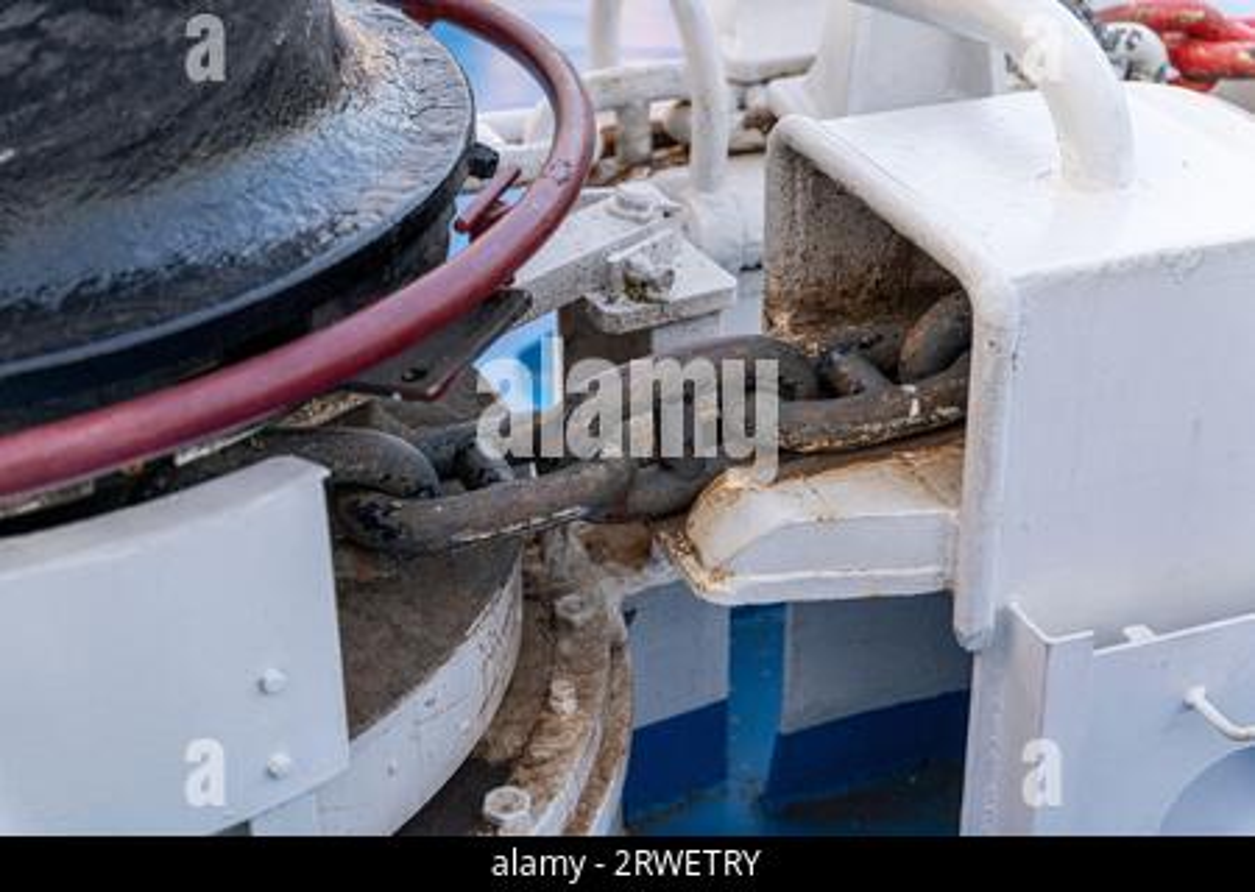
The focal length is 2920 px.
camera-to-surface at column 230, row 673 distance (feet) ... 5.8
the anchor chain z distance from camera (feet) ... 7.0
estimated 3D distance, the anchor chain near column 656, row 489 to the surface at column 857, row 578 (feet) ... 0.5
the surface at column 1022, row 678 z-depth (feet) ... 6.9
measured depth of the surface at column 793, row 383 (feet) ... 7.2
